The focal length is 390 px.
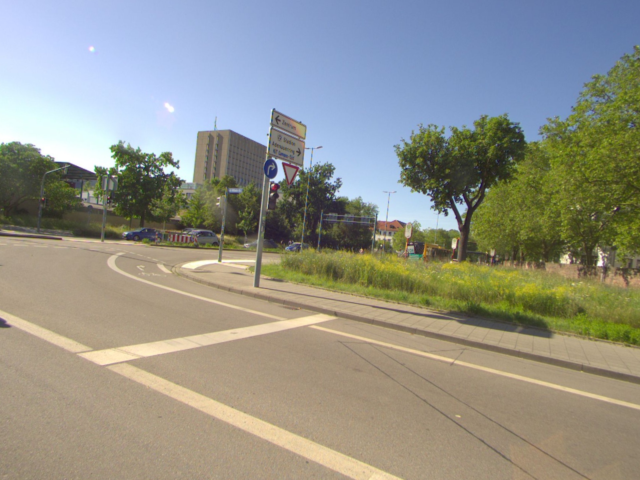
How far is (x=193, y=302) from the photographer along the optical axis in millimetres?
8911

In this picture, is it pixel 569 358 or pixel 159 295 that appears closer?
pixel 569 358

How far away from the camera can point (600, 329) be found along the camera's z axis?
975 cm

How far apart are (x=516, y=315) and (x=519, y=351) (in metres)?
3.21

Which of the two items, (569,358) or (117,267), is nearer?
(569,358)

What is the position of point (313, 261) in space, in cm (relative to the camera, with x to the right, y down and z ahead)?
(-26, 83, 1556)

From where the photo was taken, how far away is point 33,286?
8164mm

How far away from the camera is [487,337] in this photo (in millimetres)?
8636

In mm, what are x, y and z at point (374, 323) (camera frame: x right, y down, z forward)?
(1258, 1852, 9179)

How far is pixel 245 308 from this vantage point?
9092mm

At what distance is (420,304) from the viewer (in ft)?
38.7

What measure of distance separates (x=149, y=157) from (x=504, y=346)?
186ft

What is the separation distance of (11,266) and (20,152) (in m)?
36.4

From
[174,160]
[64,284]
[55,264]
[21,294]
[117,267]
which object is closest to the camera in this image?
[21,294]

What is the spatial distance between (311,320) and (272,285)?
15.0 ft

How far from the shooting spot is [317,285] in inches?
534

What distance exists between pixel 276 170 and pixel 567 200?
30234mm

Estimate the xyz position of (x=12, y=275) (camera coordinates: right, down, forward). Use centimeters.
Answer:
(-748, 83, 923)

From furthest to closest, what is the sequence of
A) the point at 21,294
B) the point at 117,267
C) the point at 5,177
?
the point at 5,177 → the point at 117,267 → the point at 21,294

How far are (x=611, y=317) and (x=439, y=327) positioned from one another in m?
5.40

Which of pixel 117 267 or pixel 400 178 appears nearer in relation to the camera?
pixel 117 267

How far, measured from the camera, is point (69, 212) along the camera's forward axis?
155 feet

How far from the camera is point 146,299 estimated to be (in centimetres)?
850
